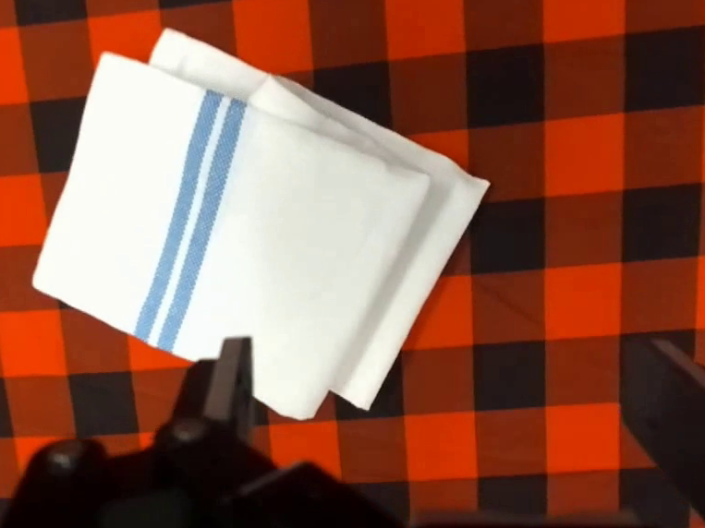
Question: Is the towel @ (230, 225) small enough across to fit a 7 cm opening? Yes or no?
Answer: no

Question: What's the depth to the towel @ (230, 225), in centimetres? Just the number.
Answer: 37.0

